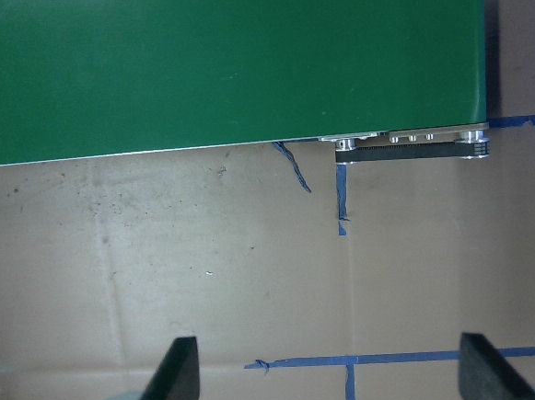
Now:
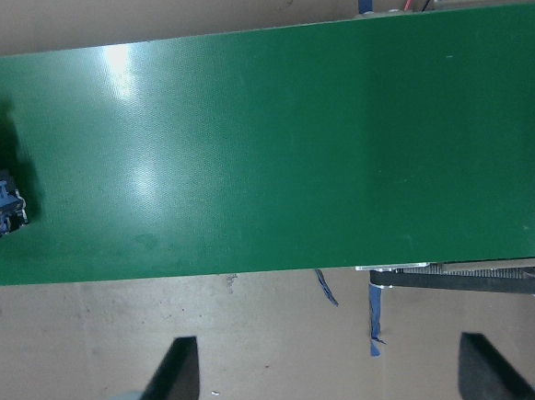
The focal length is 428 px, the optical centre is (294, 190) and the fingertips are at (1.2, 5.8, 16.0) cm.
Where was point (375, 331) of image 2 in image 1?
[342, 213]
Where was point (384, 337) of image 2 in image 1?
[349, 218]
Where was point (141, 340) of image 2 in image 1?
[145, 229]
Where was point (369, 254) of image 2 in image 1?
[332, 125]
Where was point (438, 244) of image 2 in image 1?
[386, 113]
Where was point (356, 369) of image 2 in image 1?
[327, 247]
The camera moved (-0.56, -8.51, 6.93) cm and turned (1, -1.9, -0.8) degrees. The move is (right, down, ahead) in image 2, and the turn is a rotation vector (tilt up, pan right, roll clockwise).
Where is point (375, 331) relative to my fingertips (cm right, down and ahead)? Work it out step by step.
Same point in image 1: (342, 213)
Lens distortion: small
With the camera's turn undone = (342, 213) rotated by (-1, 1.9, 0.8) degrees = (356, 221)
Shift in y = 221 − 331 = -110 px
Pixels from centre = 221 − 190 = 31 px
Depth = (focal length × move down − pixels from centre × move ahead) / shift = (428 × (-8.51) − 31 × 6.93) / (-110) = (-3642.28 − 214.83) / (-110) = -3857.11 / (-110) = 35.1 cm
Right of the camera = (x − centre x) × depth / focal length = (375 − 294) × 35.1 / 428 = 6.6 cm
Down from the camera = (y − centre y) × depth / focal length = (331 − 190) × 35.1 / 428 = 11.6 cm
From the fingertips = (right, down, depth) − fingertips = (6.6, 11.6, 35.1) − (1.2, 5.8, 16.0) = (5.4, 5.8, 19.1) cm
Would the fingertips close on that exact spot? no
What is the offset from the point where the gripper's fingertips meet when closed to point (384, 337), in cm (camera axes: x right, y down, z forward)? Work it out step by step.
Same point in image 1: (349, 218)
Lens distortion: small
With the camera's turn undone = (349, 218) rotated by (-1, 1.9, 0.8) degrees = (363, 227)
Shift in y = 227 − 337 = -110 px
Pixels from centre = 227 − 190 = 37 px
Depth = (focal length × move down − pixels from centre × move ahead) / shift = (428 × (-8.51) − 37 × 6.93) / (-110) = (-3642.28 − 256.41) / (-110) = -3898.69 / (-110) = 35.4 cm
Right of the camera = (x − centre x) × depth / focal length = (384 − 294) × 35.4 / 428 = 7.4 cm
Down from the camera = (y − centre y) × depth / focal length = (337 − 190) × 35.4 / 428 = 12.2 cm
From the fingertips = (right, down, depth) − fingertips = (7.4, 12.2, 35.4) − (1.2, 5.8, 16.0) = (6.2, 6.4, 19.4) cm
Would the fingertips close on that exact spot? no
